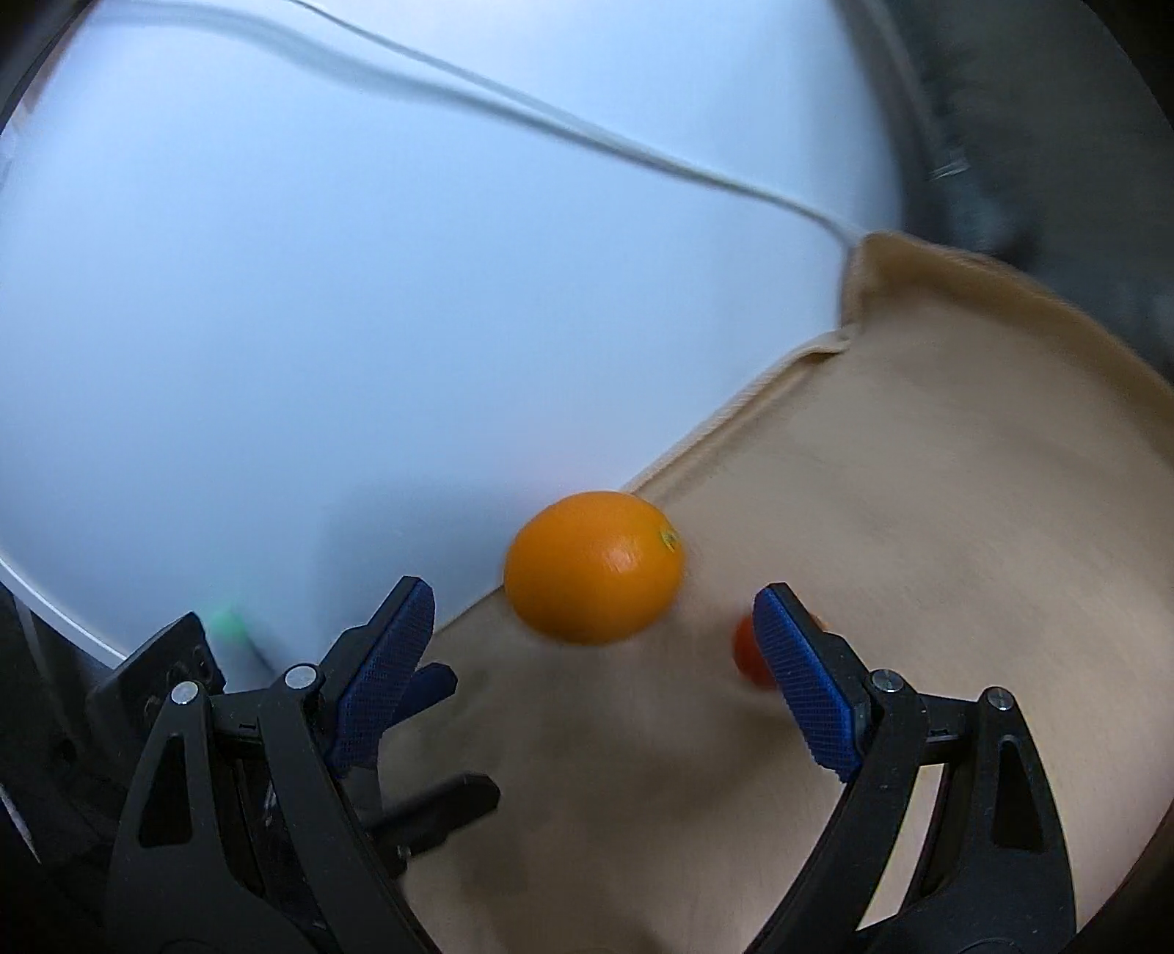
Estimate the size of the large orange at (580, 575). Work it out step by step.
Real span ≈ 7.1 cm
Edges: (516, 611), (671, 525)
Apparent span = √((671 - 516)² + (611 - 525)²) = 177 px
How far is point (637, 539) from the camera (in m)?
0.17
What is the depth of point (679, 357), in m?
0.18
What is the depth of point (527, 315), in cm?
15.6
